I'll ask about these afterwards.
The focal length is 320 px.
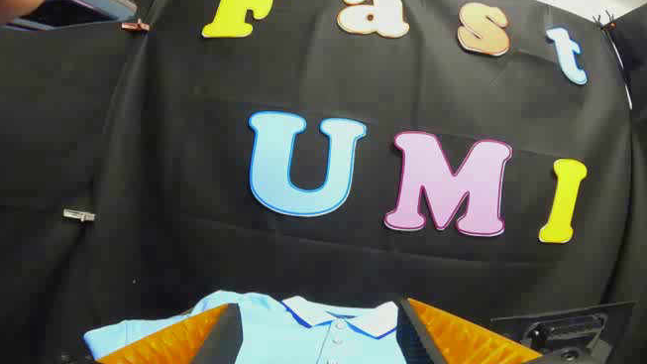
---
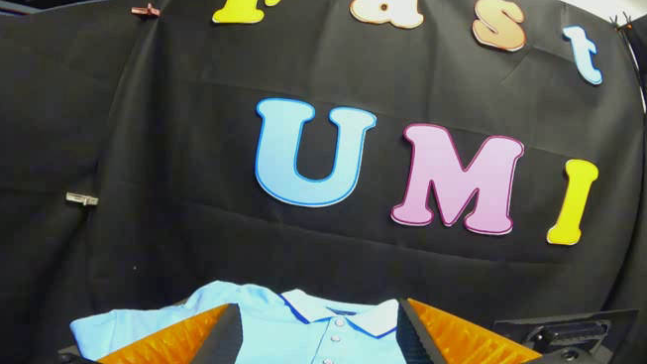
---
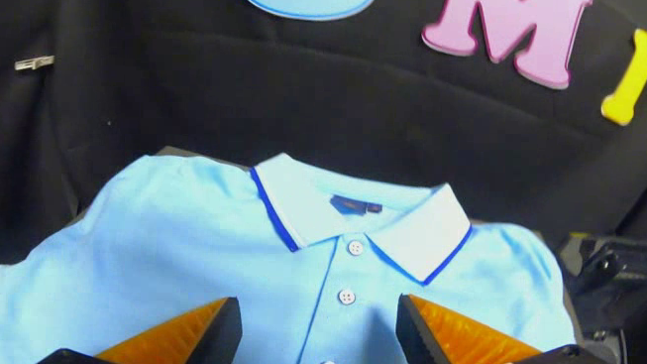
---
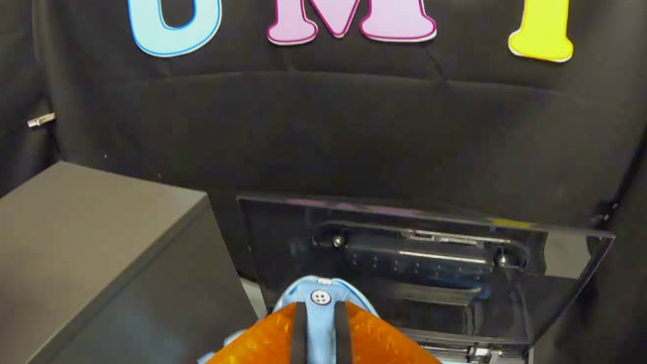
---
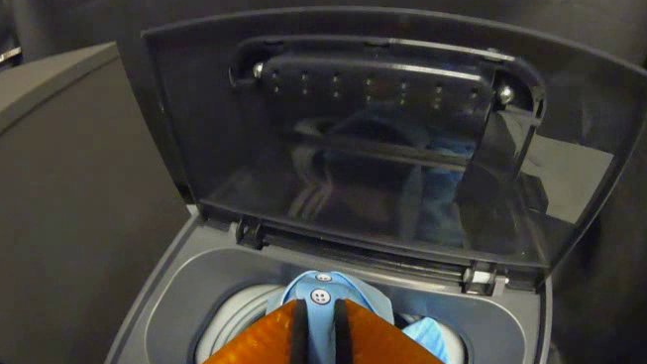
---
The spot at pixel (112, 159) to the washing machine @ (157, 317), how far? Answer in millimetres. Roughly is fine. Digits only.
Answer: 180
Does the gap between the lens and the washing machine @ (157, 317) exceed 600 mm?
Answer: no
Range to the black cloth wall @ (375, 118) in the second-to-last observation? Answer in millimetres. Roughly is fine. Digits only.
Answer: 668
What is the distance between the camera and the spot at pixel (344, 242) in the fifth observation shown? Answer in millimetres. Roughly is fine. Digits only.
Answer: 293
